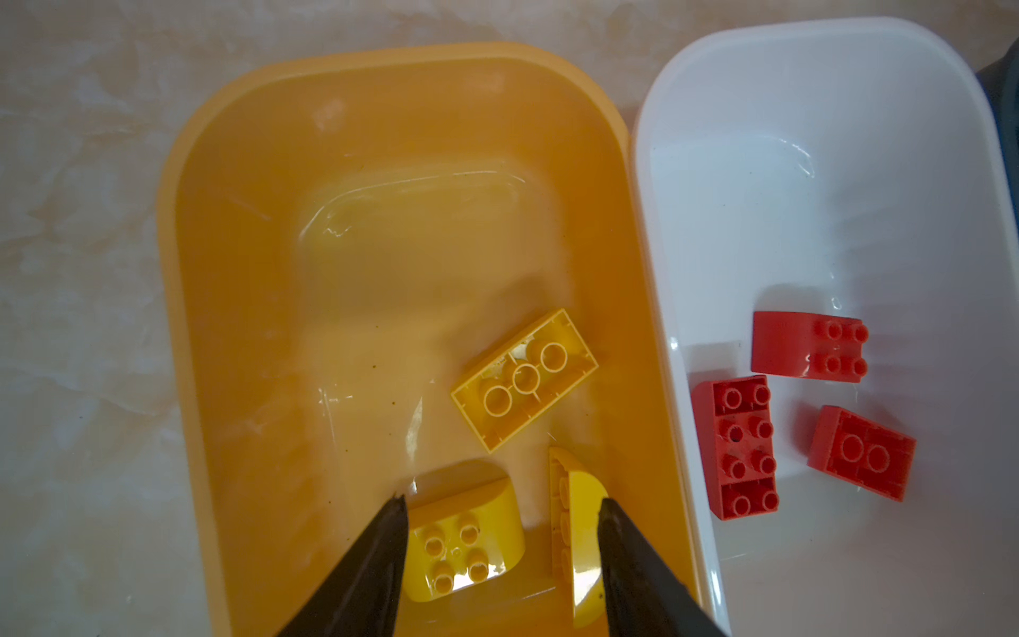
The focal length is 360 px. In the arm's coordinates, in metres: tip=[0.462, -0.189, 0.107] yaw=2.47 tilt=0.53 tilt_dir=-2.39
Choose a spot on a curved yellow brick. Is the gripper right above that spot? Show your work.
Curved yellow brick: at (463, 540)
Spot straight below the gripper: (485, 441)
Error right in the image ≈ -0.010 m
Error up in the image ≈ -0.041 m
Image right, in the arm's axes = (cos(yaw), sin(yaw)) = (cos(2.47), sin(2.47)) = (-0.783, 0.622)
Image up, in the arm's axes = (-sin(yaw), cos(yaw)) = (-0.622, -0.783)
Move = error right · image right + error up · image up = -0.010 · (-0.783, 0.622) + (-0.041) · (-0.622, -0.783) = (0.033, 0.026) m
Goal = tip + move = (0.462, -0.189) + (0.033, 0.026) = (0.495, -0.163) m
Length of the move = √(0.033² + 0.026²) = 0.042 m
Lined up (within 0.02 m)? 0.042 ≥ 0.02, so no
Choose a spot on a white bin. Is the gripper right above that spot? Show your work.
White bin: at (773, 139)
Spot straight below the gripper: (485, 441)
Error right in the image ≈ 0.164 m
Error up in the image ≈ 0.147 m
Image right, in the arm's axes = (cos(yaw), sin(yaw)) = (cos(2.47), sin(2.47)) = (-0.783, 0.622)
Image up, in the arm's axes = (-sin(yaw), cos(yaw)) = (-0.622, -0.783)
Move = error right · image right + error up · image up = 0.164 · (-0.783, 0.622) + 0.147 · (-0.622, -0.783) = (-0.220, -0.013) m
Goal = tip + move = (0.462, -0.189) + (-0.220, -0.013) = (0.242, -0.202) m
Length of the move = √((-0.220)² + (-0.013)²) = 0.220 m
Lined up (within 0.02 m)? 0.220 ≥ 0.02, so no
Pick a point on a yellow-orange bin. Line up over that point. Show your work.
Yellow-orange bin: at (187, 330)
Spot straight below the gripper: (485, 441)
Error right in the image ≈ -0.098 m
Error up in the image ≈ 0.046 m
Image right, in the arm's axes = (cos(yaw), sin(yaw)) = (cos(2.47), sin(2.47)) = (-0.783, 0.622)
Image up, in the arm's axes = (-sin(yaw), cos(yaw)) = (-0.622, -0.783)
Move = error right · image right + error up · image up = -0.098 · (-0.783, 0.622) + 0.046 · (-0.622, -0.783) = (0.048, -0.097) m
Goal = tip + move = (0.462, -0.189) + (0.048, -0.097) = (0.510, -0.286) m
Length of the move = √(0.048² + (-0.097)²) = 0.108 m
Lined up before moving (within 0.02 m)? 0.108 ≥ 0.02, so no
